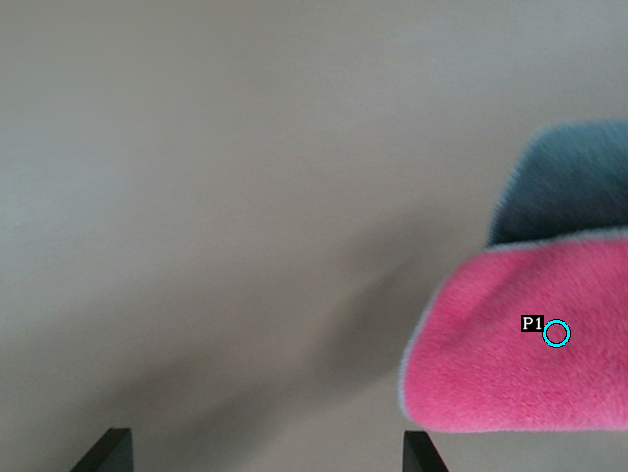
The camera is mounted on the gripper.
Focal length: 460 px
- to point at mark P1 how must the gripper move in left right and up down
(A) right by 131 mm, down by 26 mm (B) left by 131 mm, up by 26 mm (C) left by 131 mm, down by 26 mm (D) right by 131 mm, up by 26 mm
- D
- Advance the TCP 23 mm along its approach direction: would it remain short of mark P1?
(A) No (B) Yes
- B
